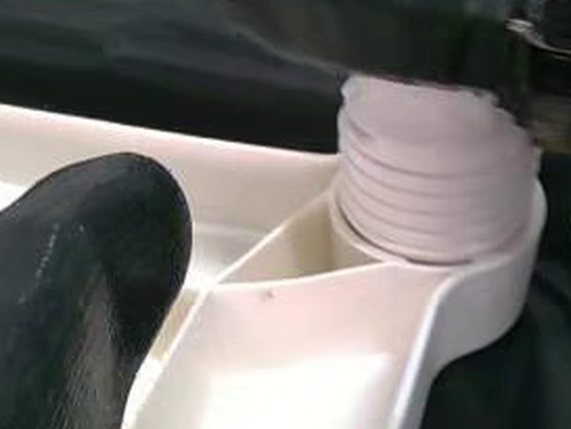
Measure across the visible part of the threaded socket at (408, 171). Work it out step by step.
True size: about 5.0 cm
Edge pixels: (338, 162), (539, 189)
Size in pixels = sqrt((539 - 338)^2 + (189 - 162)^2) = 203 px
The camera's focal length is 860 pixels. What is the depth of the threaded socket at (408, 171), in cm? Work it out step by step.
Distance = focal length * true size / size in pixels = 860 * 5.0 / 203 = 21.2 cm
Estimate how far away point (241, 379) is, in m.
0.203
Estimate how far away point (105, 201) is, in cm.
8.4
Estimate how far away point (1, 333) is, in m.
0.061
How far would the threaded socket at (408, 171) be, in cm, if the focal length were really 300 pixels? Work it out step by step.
Distance = focal length * true size / size in pixels = 300 * 5.0 / 203 = 7.4 cm
